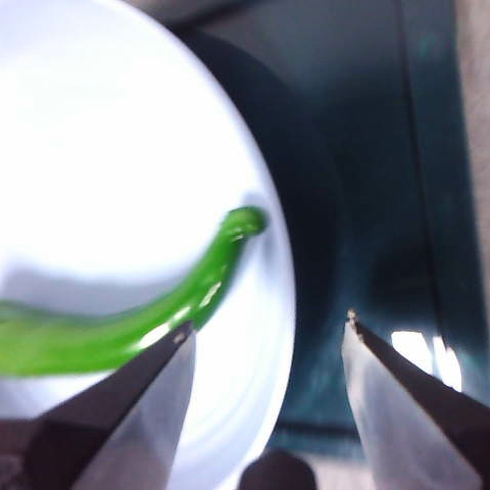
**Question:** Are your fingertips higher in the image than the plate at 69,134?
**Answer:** No

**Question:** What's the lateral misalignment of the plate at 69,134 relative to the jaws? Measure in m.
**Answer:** 0.08 m to the left

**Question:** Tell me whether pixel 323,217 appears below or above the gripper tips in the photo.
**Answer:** Above

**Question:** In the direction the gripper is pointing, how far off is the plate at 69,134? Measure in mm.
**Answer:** Approximately 77 mm

